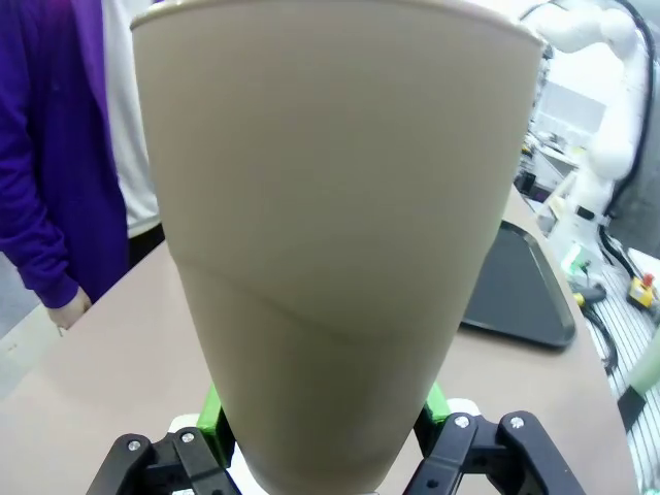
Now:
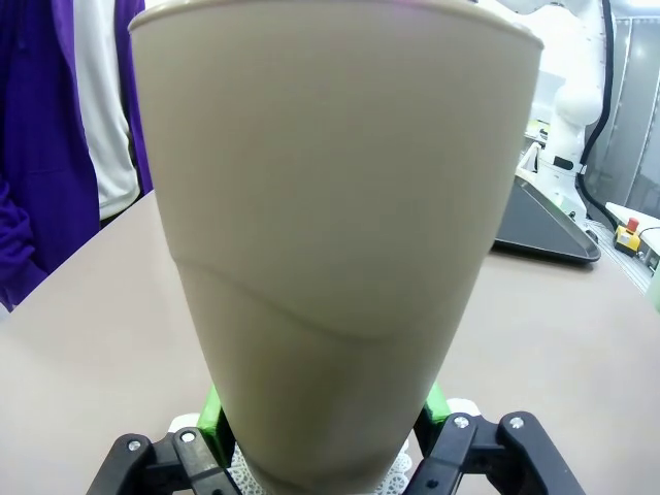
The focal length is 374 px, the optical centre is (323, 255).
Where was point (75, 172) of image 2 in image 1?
[107, 200]
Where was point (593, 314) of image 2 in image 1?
[538, 409]
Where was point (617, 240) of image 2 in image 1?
[630, 293]
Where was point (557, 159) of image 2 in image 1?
[579, 208]
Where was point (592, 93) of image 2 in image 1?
[623, 147]
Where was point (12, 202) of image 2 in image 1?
[50, 222]
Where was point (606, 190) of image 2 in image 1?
[644, 221]
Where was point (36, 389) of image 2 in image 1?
[65, 425]
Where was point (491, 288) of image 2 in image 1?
[442, 375]
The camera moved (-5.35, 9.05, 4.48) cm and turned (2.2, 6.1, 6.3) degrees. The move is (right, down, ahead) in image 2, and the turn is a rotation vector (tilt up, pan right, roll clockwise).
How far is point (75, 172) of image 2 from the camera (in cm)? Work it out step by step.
Match in image 1: (107, 200)
Lens distortion: too large to triangulate
Estimated depth ~ 44.0 cm
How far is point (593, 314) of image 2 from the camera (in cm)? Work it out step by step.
Match in image 1: (538, 409)
Lens distortion: too large to triangulate
Estimated depth ~ 28.6 cm
